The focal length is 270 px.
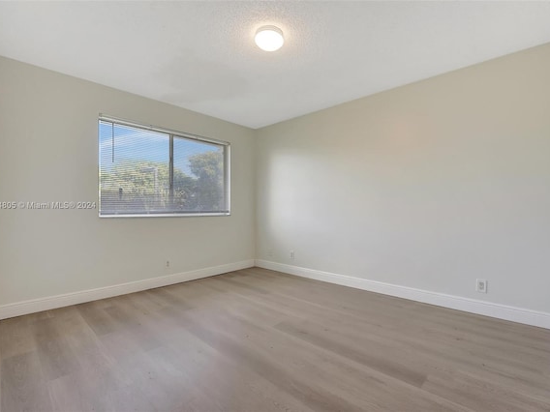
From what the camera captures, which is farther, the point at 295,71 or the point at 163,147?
the point at 163,147

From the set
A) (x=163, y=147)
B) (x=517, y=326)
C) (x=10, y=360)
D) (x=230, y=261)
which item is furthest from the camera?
(x=230, y=261)

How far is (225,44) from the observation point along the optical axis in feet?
7.87

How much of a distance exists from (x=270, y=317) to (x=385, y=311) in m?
1.21

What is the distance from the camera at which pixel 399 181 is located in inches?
127

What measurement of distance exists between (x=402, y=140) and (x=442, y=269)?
60.9 inches

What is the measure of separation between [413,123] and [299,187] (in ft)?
6.04

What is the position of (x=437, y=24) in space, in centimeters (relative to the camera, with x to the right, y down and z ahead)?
(131, -146, 211)

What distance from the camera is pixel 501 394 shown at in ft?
5.02

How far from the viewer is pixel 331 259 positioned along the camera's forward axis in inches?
153

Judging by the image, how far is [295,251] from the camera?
434 cm

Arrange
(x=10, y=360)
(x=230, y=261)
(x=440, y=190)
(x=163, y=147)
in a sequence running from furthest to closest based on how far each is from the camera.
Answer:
(x=230, y=261) > (x=163, y=147) > (x=440, y=190) > (x=10, y=360)

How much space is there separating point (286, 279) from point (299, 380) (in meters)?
2.40

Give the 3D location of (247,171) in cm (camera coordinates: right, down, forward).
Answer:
(-50, -63, 488)

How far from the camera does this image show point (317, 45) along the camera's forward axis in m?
2.41

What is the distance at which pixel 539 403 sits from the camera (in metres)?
1.45

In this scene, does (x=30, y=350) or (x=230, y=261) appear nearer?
(x=30, y=350)

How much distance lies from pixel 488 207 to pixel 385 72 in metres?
1.75

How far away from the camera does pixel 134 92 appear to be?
11.3ft

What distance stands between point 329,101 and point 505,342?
3196mm

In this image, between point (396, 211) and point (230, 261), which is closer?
point (396, 211)

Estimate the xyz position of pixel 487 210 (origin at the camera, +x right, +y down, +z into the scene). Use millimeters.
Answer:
(2133, 44, 2620)

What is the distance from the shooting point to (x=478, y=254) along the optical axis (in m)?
2.67
